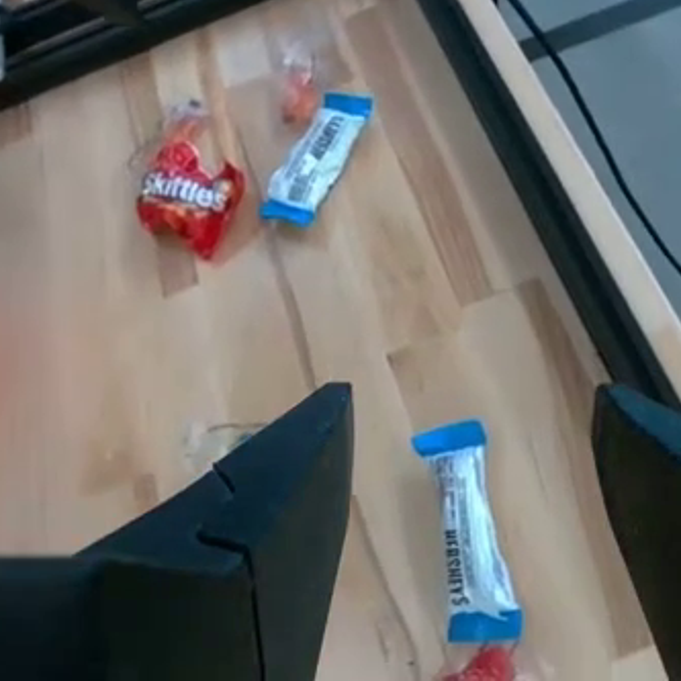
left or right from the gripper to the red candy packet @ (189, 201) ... left
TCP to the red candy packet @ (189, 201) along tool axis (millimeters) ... 272
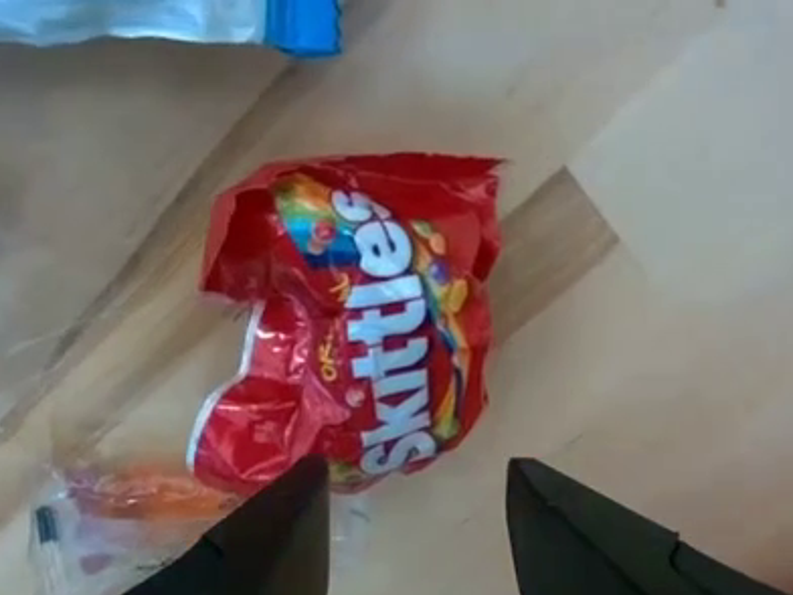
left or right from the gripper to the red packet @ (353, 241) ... left
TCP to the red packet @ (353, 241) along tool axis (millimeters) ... 5
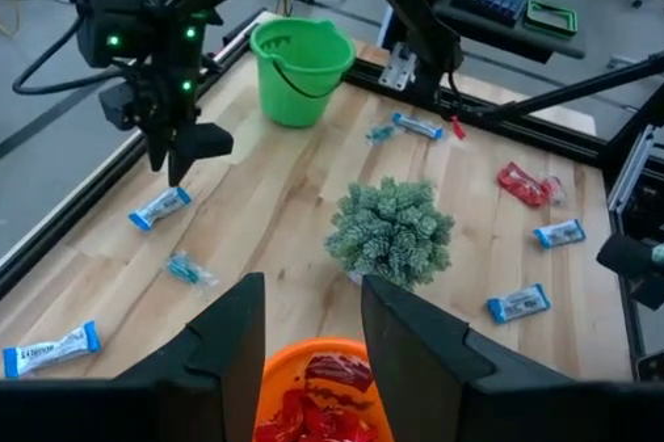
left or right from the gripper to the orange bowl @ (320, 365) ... right
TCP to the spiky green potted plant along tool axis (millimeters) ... 329
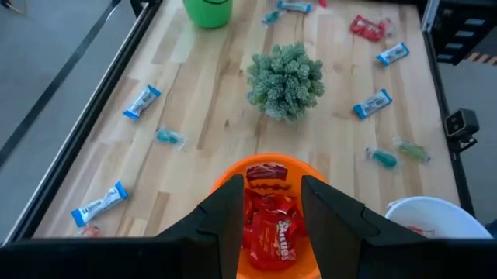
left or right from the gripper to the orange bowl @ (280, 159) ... right
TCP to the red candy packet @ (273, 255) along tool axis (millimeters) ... 180
